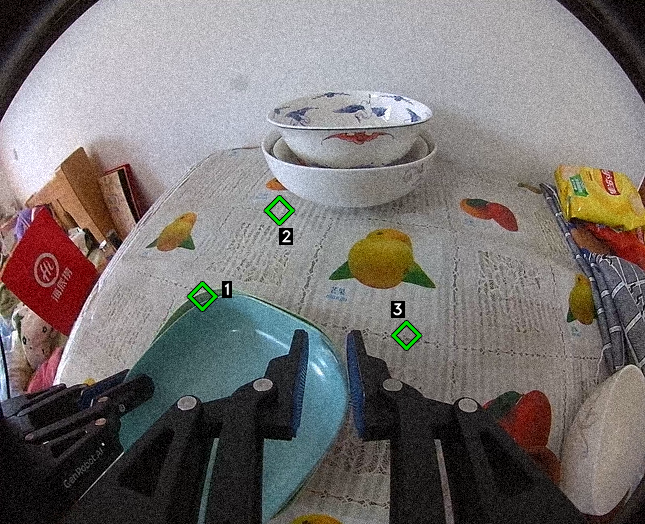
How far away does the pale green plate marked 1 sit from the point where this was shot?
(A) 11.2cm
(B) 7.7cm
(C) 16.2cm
(C)

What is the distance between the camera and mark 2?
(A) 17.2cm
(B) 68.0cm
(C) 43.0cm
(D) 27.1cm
(D)

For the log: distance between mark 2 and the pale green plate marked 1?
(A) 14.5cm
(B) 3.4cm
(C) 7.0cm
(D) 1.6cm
(A)

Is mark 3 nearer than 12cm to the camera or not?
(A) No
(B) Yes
(A)

